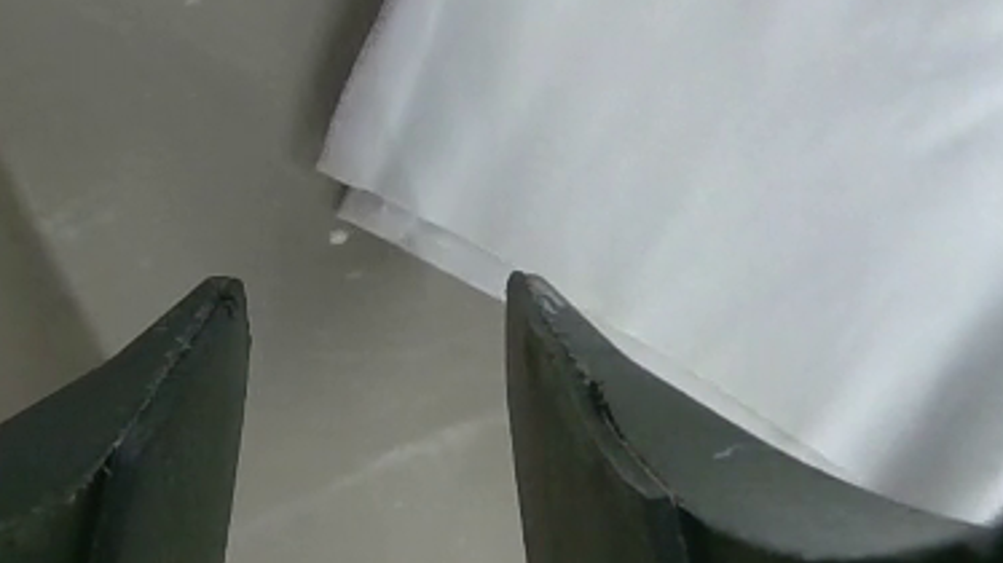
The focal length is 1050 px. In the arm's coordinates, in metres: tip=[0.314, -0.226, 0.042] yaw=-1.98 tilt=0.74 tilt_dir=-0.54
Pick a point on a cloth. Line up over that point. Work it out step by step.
Cloth: at (789, 38)
Going straight down, the gripper lands at: (355, 260)
Error right in the picture ≈ 0.073 m
Error up in the picture ≈ 0.036 m
Picture right, in the arm's axes = (cos(yaw), sin(yaw)) = (cos(-1.98), sin(-1.98)) = (-0.398, -0.917)
Picture up, in the arm's axes = (-sin(yaw), cos(yaw)) = (0.917, -0.398)
Move = error right × picture right + error up × picture up = 0.073 × (-0.398, -0.917) + 0.036 × (0.917, -0.398) = (0.004, -0.081) m
Target = tip + move = (0.314, -0.226) + (0.004, -0.081) = (0.318, -0.307) m
Length of the move = √(0.004² + (-0.081)²) = 0.081 m
Lined up before moving (within 0.02 m)? 0.081 ≥ 0.02, so no
